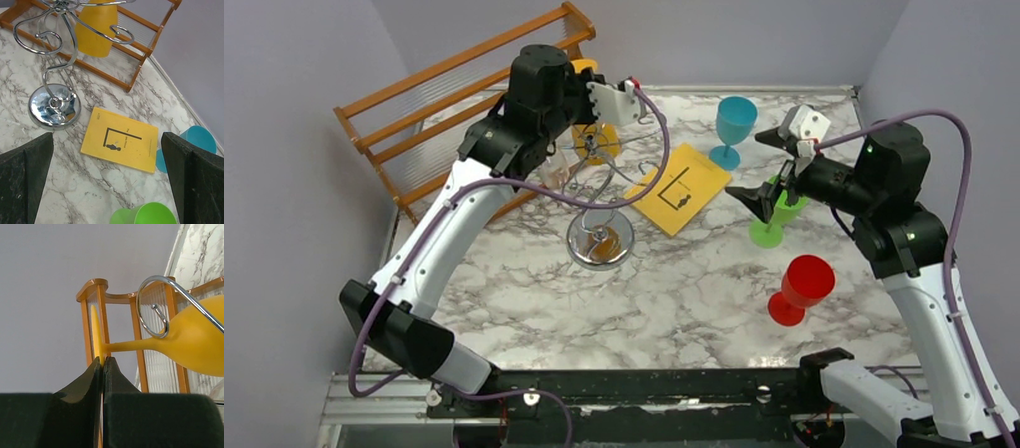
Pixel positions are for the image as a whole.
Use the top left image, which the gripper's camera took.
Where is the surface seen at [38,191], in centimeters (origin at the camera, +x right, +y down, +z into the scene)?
(-4.8, 5.2, 11.9)

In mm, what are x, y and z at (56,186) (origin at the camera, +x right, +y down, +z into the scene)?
(-133, 179, 440)

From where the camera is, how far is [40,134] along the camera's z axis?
489 millimetres

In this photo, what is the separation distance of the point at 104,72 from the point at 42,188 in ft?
1.858

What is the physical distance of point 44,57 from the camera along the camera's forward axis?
61.4cm

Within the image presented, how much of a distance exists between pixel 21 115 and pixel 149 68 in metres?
0.492

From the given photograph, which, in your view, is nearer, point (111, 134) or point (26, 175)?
point (26, 175)

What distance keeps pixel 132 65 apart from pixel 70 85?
10.34 inches

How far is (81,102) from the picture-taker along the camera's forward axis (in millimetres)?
572

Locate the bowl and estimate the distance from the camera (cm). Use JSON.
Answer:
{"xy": [97, 28], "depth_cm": 33.3}

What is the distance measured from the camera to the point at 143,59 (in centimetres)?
63.0

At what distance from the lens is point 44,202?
1.372 feet

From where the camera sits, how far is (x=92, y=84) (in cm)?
61.6

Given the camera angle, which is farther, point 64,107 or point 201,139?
point 64,107

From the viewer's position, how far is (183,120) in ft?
2.137

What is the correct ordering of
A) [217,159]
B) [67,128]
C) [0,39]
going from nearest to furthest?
[217,159], [67,128], [0,39]

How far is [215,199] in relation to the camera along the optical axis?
71 mm

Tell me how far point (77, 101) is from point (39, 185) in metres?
0.441
